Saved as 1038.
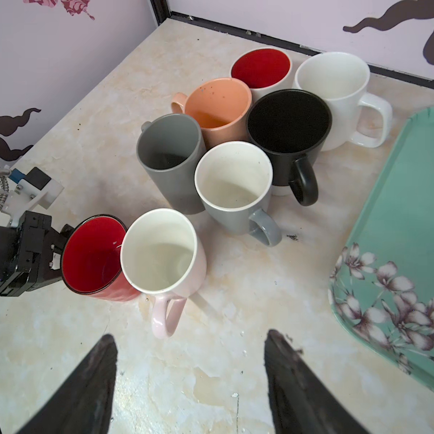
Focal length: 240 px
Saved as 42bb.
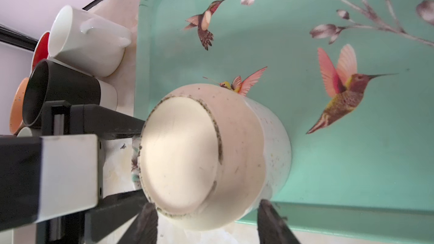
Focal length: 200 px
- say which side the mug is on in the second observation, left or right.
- left
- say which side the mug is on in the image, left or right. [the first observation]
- right
